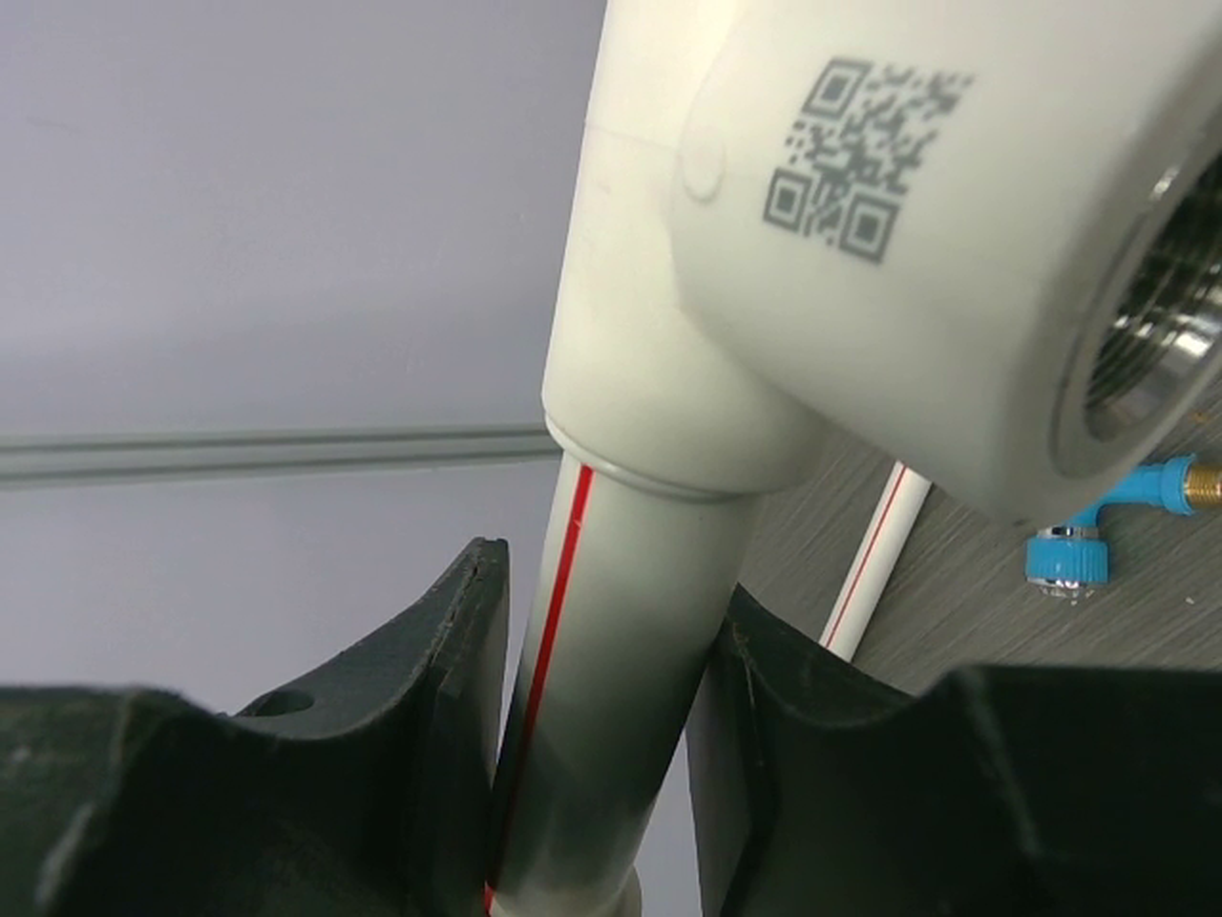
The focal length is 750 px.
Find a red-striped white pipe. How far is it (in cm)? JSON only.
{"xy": [642, 562], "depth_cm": 9.0}
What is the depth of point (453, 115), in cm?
50.9
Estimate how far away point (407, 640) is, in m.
0.090
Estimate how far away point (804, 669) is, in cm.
8.6
